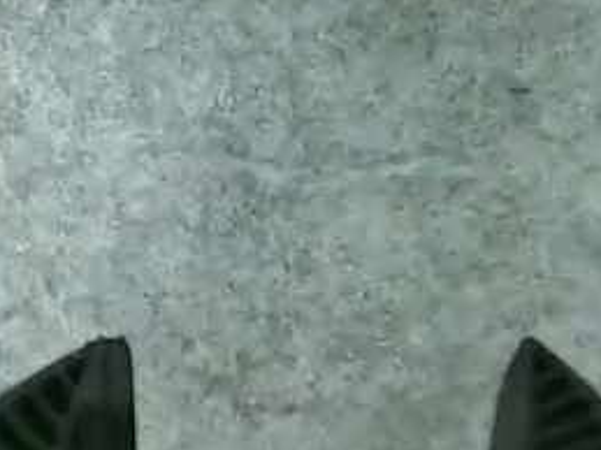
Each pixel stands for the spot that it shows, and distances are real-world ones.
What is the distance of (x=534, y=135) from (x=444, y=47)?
2.5 centimetres

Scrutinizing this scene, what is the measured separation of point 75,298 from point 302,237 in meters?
0.05

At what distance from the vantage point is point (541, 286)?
21.5 centimetres

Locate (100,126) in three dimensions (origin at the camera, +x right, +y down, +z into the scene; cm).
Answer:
(-3.8, -1.9, 19.6)

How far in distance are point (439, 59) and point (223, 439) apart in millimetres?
87

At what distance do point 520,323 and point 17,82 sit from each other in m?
0.11

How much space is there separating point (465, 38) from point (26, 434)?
0.403ft

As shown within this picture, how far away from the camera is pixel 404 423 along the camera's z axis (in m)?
0.22

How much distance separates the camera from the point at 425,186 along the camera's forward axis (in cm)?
20.7

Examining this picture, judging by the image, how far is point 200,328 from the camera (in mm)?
208

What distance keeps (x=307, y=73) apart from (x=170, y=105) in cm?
2.7

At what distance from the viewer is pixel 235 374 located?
212 mm

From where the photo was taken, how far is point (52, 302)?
204mm

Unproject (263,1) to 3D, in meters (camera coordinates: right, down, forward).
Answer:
(-0.007, -0.042, 0.195)

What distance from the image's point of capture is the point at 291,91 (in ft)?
0.65

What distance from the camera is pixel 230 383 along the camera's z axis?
21.2cm

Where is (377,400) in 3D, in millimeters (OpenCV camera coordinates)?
(15, 36, 217)

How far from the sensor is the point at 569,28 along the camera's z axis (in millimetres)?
203
